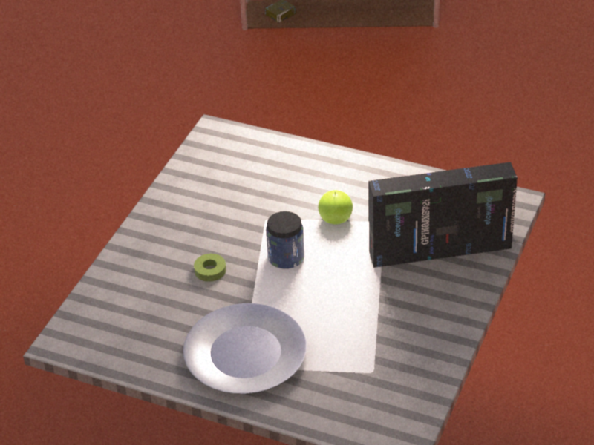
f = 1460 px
**What's the as-the-crow-flies distance from the box at pixel (x=441, y=214) to the jar at pixel (x=285, y=239)? [m] Reply in plain English.**
0.34 m

**Report the depth value at the point at (x=385, y=186). [m] Reply in plain English.**
The point at (x=385, y=186) sits about 3.10 m away.

**Give me the range from the camera to the plate at pixel (x=245, y=348). [m] Reply in plain English.**
Close to 3.04 m.

**Estimate the distance between the camera and the point at (x=471, y=348). [m] Reply in plain English.**
3.02 m, roughly.

**quick q: the jar at pixel (x=285, y=239) under 1 m from the cam? True or false?**
False.

**How far does the box at pixel (x=441, y=214) lie from the point of view of this shot? [m] Reply in plain English.**
It's 3.14 m away.

**How far is it from the point at (x=406, y=211) over to the plate at pixel (x=245, y=348)? [m] Reply in plain English.**
0.45 m

**Estimate, in the real 3D scene, the distance from the point at (x=368, y=367) to the point at (x=210, y=271). [m] Reply in plain English.**
Somewhere around 0.44 m.

